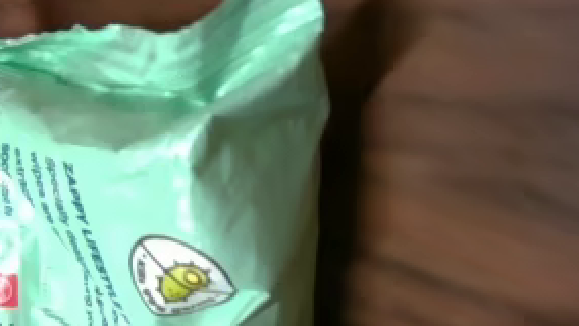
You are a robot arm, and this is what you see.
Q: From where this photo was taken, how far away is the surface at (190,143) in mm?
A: approximately 70 millimetres
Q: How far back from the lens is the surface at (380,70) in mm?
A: approximately 79 millimetres
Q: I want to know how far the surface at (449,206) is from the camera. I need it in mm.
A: approximately 76 millimetres
